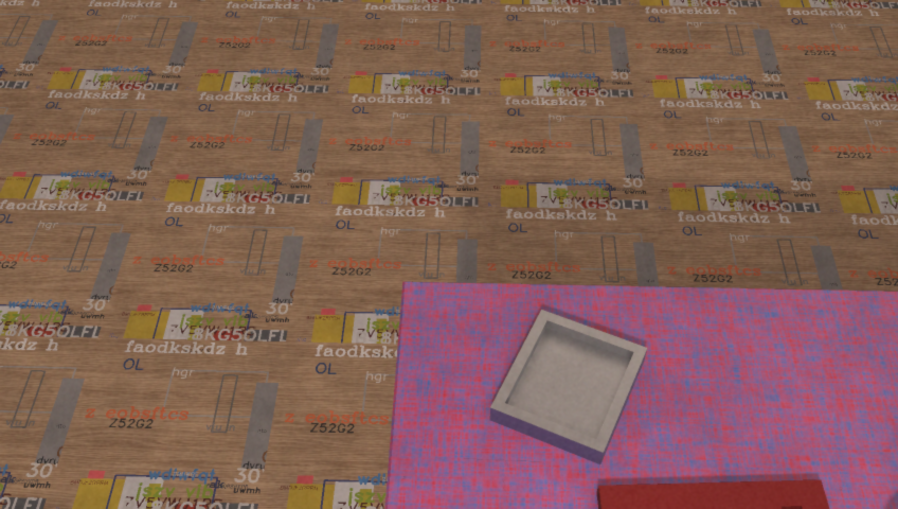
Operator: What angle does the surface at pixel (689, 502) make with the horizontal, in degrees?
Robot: around 0°
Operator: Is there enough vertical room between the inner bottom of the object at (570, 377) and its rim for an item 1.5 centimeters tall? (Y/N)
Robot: N
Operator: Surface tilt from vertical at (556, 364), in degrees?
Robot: around 90°
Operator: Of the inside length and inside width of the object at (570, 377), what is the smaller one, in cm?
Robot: around 6.6 centimeters
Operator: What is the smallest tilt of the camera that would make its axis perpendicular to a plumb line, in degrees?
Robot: around 49°
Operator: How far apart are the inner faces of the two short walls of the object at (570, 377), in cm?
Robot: around 7.7 centimeters
